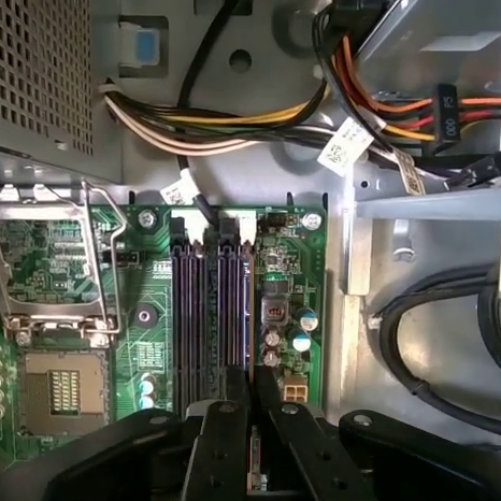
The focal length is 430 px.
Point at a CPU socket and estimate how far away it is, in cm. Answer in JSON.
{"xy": [62, 387], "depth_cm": 19.5}
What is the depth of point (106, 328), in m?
0.184
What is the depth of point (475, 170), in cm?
10.2
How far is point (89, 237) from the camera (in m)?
0.163
